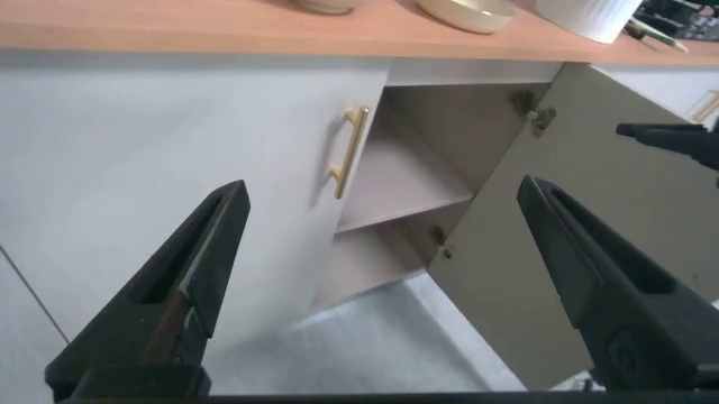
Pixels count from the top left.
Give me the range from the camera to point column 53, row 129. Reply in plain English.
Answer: Measured from the camera, point column 53, row 129 is 0.265 m away.
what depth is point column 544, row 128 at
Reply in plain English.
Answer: The distance from the camera to point column 544, row 128 is 0.646 m.
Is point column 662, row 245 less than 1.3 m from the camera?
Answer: yep
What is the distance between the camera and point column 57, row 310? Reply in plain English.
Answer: In camera coordinates, point column 57, row 310 has a depth of 0.405 m.
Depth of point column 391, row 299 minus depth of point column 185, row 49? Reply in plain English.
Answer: Depth-wise, point column 391, row 299 exceeds point column 185, row 49 by 0.801 m.
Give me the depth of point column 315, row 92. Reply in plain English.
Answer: The photo places point column 315, row 92 at a depth of 0.365 m.
